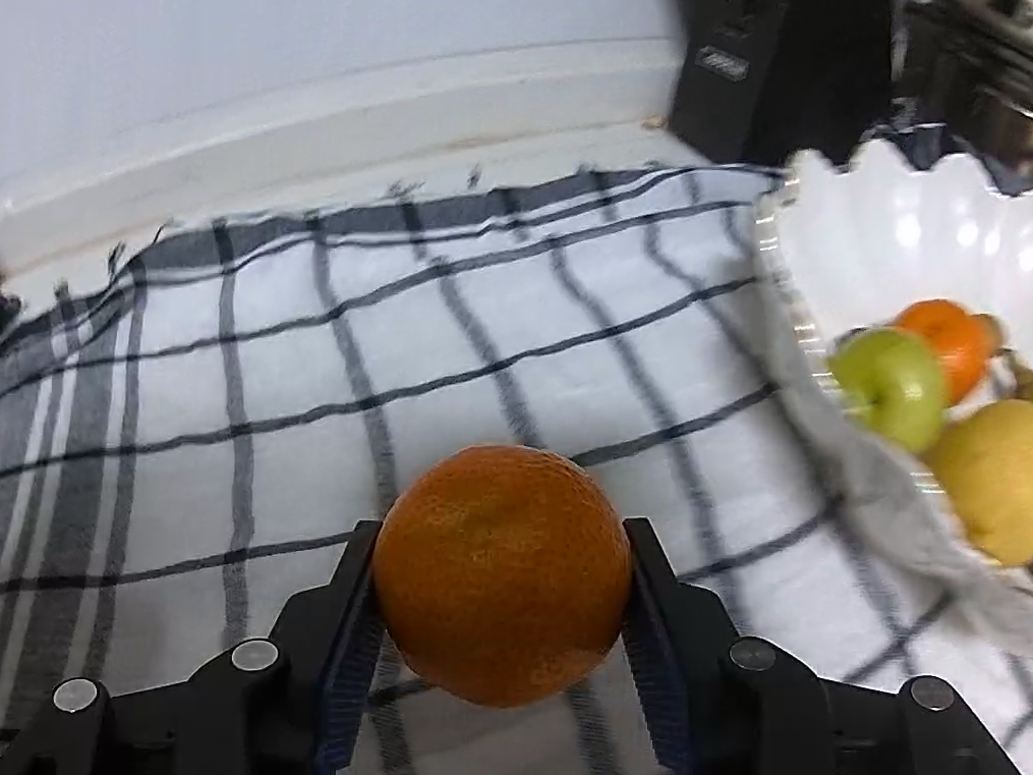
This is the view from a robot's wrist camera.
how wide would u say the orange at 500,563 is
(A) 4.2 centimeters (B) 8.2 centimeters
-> (A) 4.2 centimeters
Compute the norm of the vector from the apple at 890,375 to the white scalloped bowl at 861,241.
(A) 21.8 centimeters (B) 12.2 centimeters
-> (B) 12.2 centimeters
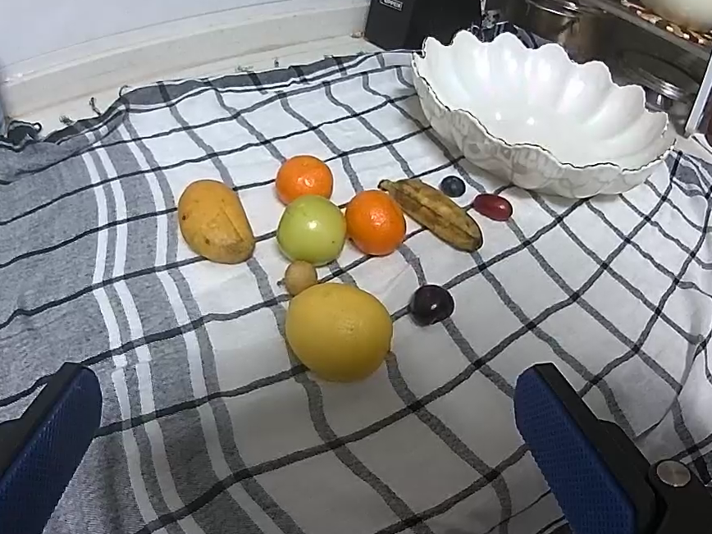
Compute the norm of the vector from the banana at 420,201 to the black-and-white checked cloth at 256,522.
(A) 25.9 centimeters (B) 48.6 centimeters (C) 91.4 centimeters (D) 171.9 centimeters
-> (A) 25.9 centimeters
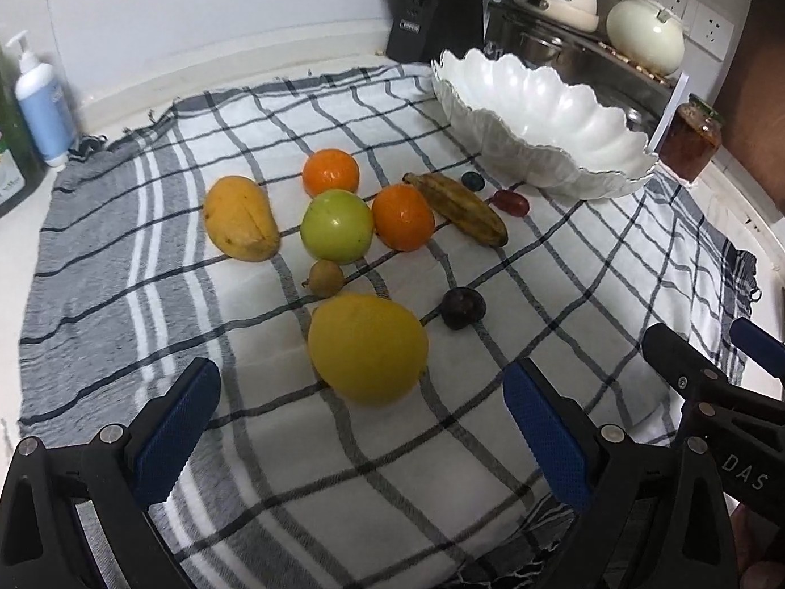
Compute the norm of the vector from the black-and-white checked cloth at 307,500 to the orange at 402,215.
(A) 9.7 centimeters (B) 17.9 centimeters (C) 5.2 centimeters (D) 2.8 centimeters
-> (B) 17.9 centimeters
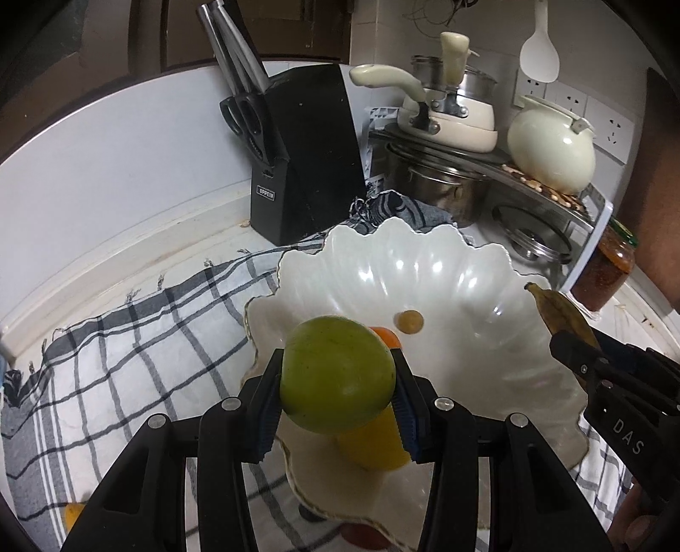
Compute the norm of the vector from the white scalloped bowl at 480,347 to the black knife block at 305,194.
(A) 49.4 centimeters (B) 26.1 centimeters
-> (B) 26.1 centimeters
